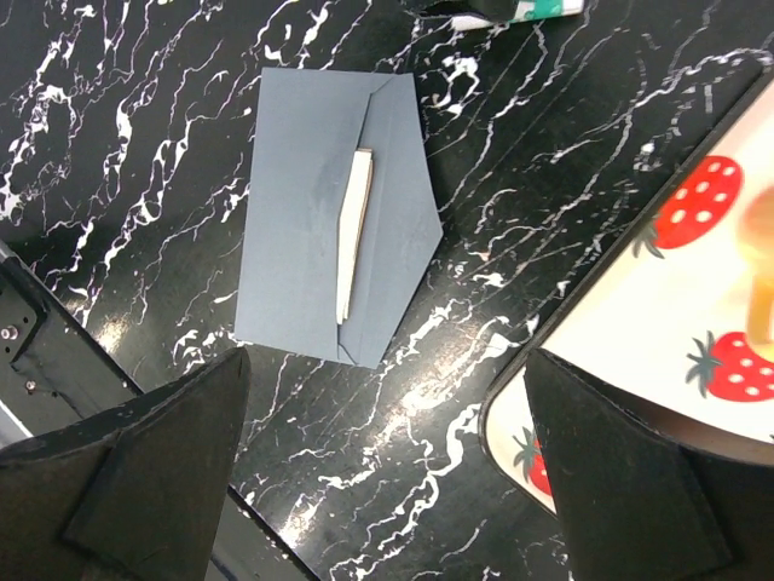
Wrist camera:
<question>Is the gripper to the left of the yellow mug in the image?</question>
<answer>Yes</answer>
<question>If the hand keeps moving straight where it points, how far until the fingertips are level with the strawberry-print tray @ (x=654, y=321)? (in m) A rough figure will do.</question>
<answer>Roughly 0.11 m</answer>
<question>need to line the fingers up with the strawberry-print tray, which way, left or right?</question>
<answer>Right</answer>
